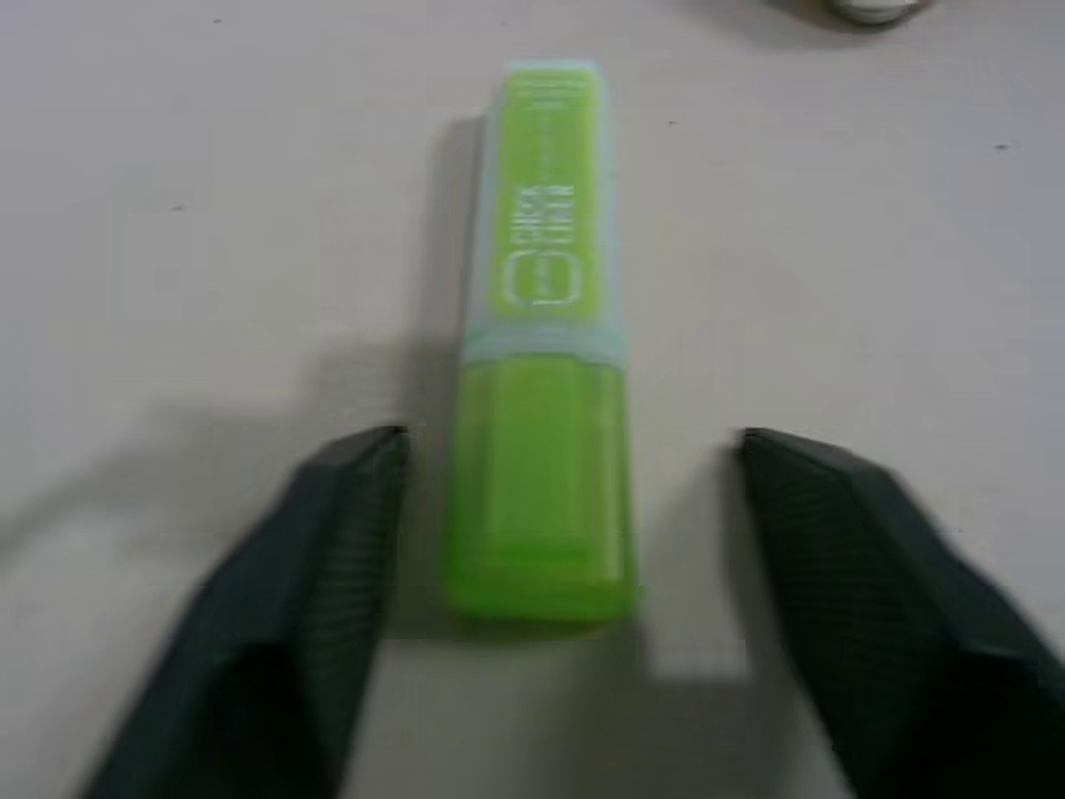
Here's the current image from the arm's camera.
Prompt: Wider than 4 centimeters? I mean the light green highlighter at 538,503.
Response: no

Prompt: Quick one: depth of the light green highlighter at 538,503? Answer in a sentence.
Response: From the viewpoint of this photo, the light green highlighter at 538,503 is 8.2 centimeters away.

